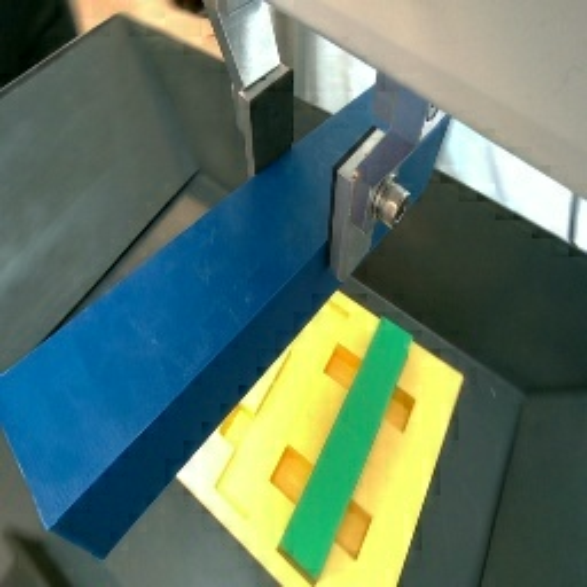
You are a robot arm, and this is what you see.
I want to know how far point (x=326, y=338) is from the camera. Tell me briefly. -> Around 0.413 metres.
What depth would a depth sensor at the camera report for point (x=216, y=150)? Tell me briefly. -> It's 0.550 metres away.
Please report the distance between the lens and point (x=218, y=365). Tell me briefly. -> It's about 0.117 metres away.
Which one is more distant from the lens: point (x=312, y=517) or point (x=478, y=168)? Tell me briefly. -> Point (x=478, y=168) is farther.
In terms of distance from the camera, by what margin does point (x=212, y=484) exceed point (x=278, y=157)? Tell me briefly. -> About 0.170 metres.
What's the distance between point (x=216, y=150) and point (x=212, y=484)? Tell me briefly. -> Looks like 0.370 metres.
